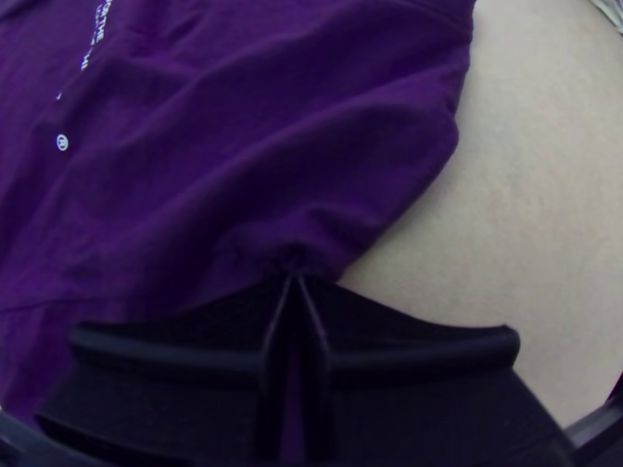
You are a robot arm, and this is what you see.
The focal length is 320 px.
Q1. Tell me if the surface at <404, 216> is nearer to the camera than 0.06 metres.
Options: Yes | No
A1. No

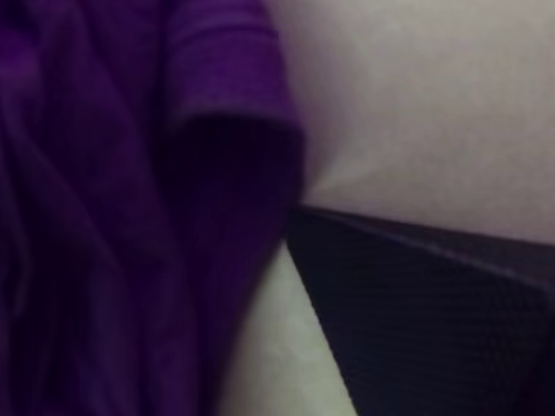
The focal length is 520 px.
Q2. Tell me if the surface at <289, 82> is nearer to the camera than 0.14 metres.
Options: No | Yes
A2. Yes

